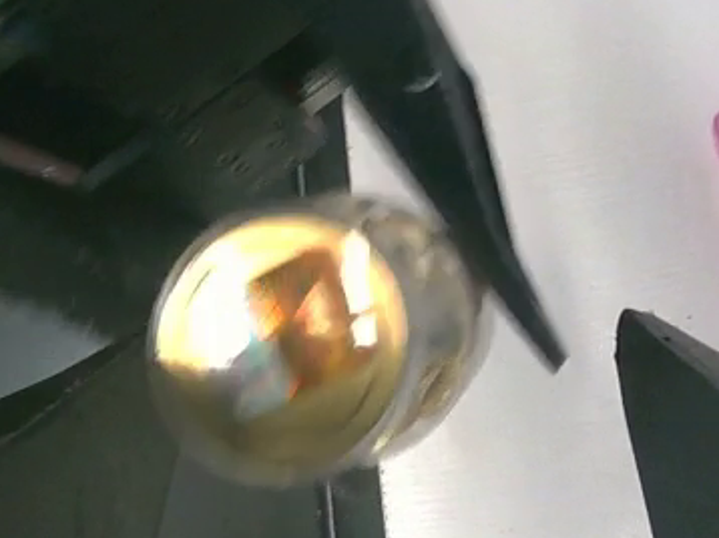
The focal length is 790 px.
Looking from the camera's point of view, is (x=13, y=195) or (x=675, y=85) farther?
(x=675, y=85)

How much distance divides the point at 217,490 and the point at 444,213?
37.5cm

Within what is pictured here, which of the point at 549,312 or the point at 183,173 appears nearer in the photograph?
the point at 183,173

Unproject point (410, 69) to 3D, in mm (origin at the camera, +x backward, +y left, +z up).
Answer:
(-137, -9, 35)

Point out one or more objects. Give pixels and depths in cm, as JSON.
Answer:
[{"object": "cap", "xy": [288, 336], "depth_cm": 10.5}]

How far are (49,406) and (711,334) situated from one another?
0.384 metres

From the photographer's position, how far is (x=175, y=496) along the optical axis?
0.485m

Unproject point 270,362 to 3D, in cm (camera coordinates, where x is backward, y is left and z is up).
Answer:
(-10.5, 1.2, -1.2)

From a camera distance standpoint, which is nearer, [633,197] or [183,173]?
[183,173]

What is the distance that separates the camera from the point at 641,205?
43.1cm

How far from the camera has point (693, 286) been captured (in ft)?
1.365

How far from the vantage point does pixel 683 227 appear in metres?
0.422

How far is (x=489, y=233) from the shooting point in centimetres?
14.7

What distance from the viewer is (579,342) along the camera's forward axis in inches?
16.94

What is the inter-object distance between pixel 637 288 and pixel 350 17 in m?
0.338

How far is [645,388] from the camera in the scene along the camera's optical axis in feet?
0.428

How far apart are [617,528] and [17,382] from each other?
38.6 cm

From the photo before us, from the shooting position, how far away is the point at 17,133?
0.454ft
